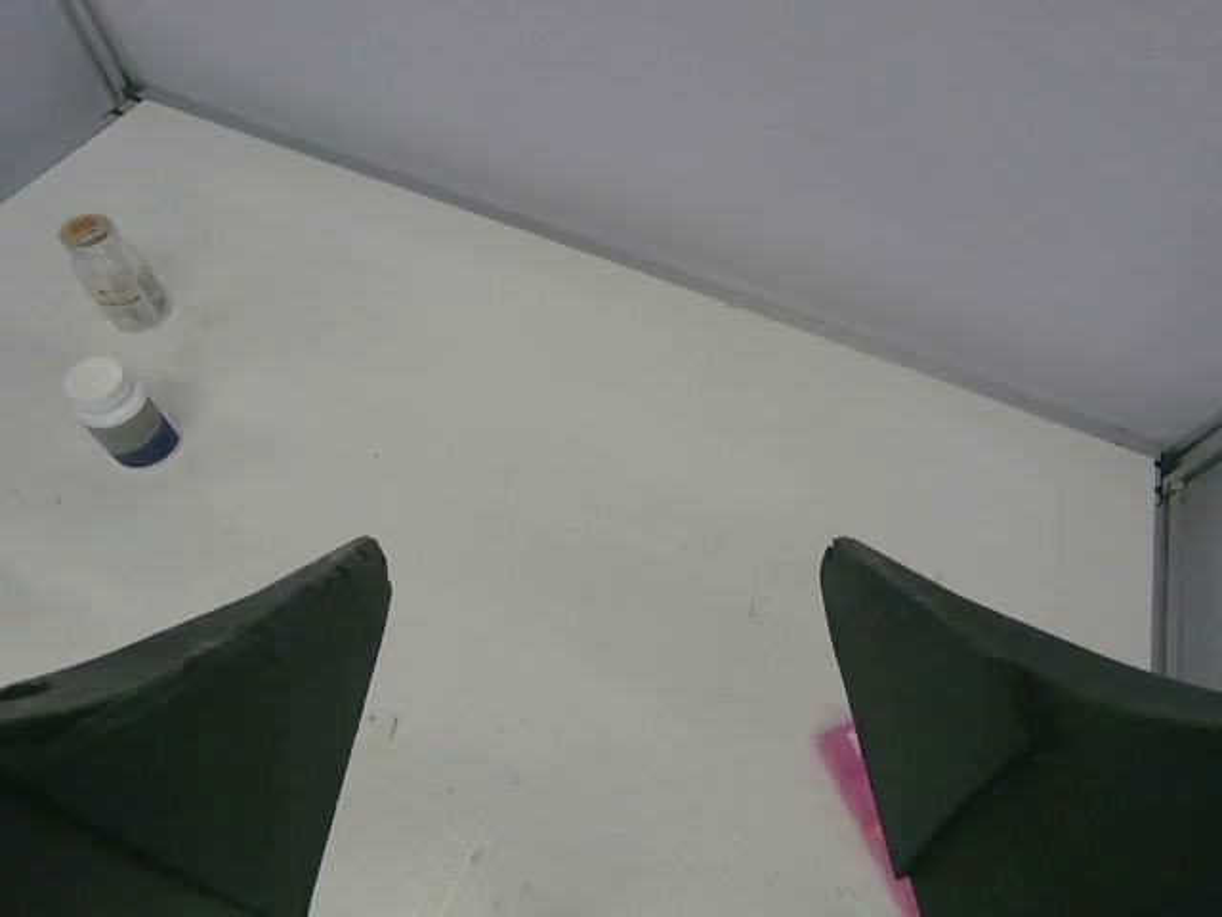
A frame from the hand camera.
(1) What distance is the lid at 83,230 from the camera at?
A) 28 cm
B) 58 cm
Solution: B
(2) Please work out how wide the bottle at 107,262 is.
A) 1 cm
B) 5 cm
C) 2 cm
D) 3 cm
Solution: B
